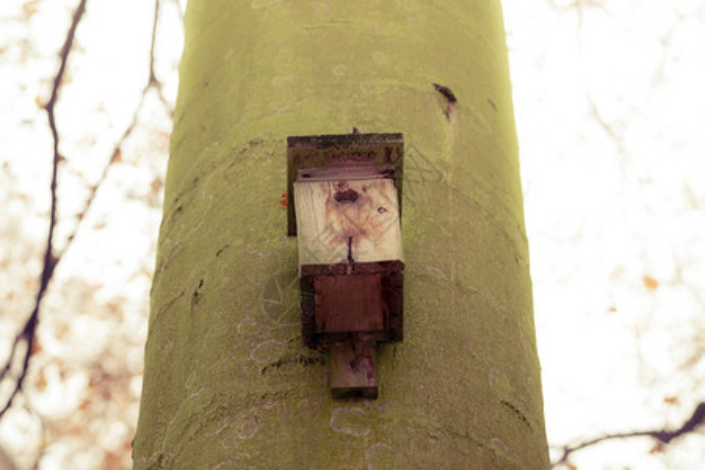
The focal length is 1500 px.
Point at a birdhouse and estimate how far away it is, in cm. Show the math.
Pixel: (348, 249)
Endpoints: (342, 137), (354, 394)
Size in pixels = √((354 - 342)² + (394 - 137)²) = 257 px
Physical size ≈ 36.0 cm
Distance from the camera = focal length · physical size / size in pixels = 1500 · 36.0 / 257 = 210.1 cm
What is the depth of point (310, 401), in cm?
209.7
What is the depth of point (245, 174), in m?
2.492
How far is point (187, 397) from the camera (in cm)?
223.6
